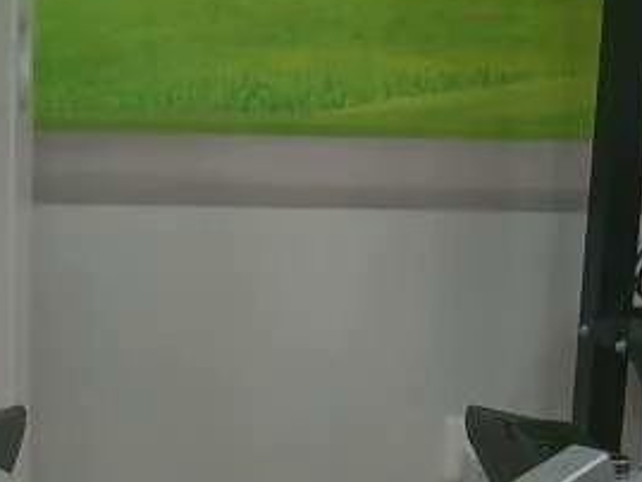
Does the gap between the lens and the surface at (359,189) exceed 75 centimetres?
Yes.
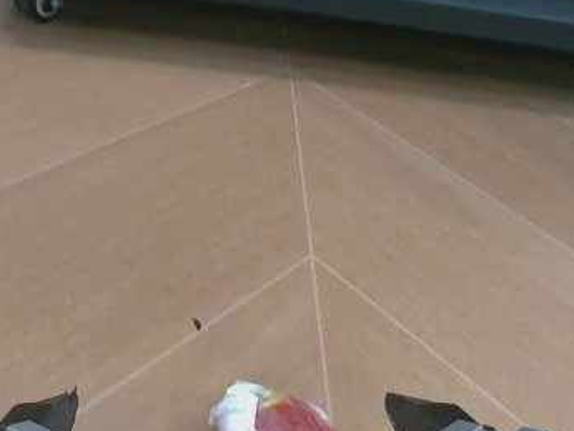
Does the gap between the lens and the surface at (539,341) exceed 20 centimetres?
Yes.
